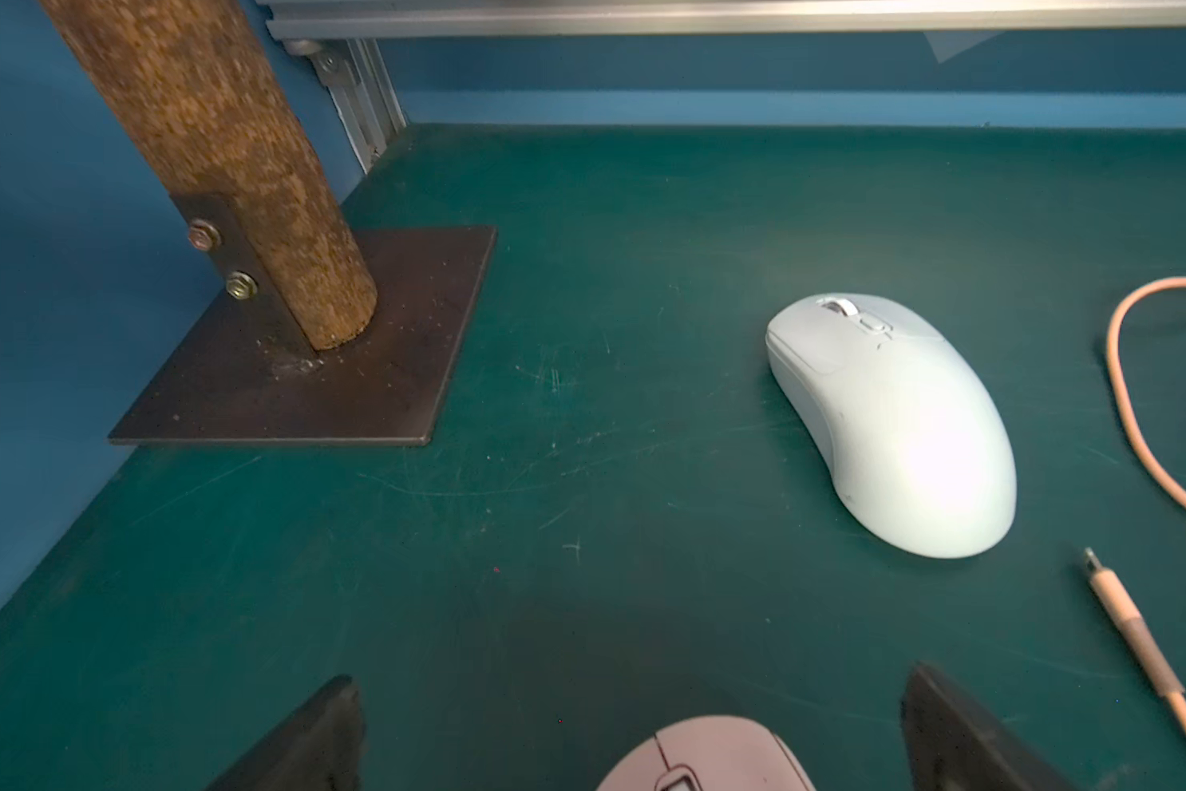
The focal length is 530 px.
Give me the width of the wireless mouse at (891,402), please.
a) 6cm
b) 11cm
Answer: a
